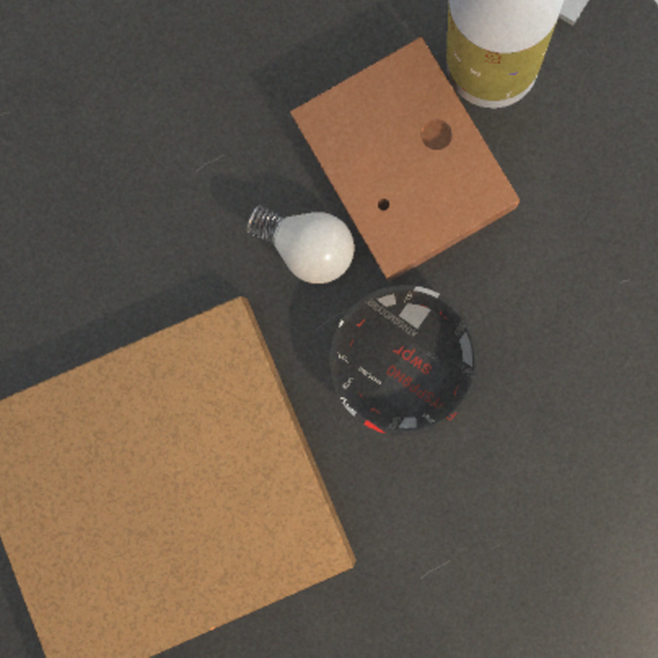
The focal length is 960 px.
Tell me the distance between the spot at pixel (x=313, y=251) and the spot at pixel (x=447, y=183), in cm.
8.1 centimetres.
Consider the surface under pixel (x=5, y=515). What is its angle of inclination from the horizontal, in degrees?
0 degrees.
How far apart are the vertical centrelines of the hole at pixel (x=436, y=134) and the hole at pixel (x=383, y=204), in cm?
4.8 centimetres.
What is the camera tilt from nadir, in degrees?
7 degrees.
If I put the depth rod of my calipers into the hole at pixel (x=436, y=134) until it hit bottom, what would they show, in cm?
0.7 centimetres.
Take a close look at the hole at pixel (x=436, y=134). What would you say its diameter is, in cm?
1.7 centimetres.
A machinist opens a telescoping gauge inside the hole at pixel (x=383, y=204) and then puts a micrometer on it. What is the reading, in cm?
0.7 centimetres.
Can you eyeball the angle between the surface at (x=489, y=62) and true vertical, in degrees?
0 degrees.
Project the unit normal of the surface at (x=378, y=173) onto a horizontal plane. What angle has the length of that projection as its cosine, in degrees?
90 degrees.
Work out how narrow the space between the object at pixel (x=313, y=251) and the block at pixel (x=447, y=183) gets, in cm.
0.4 centimetres.
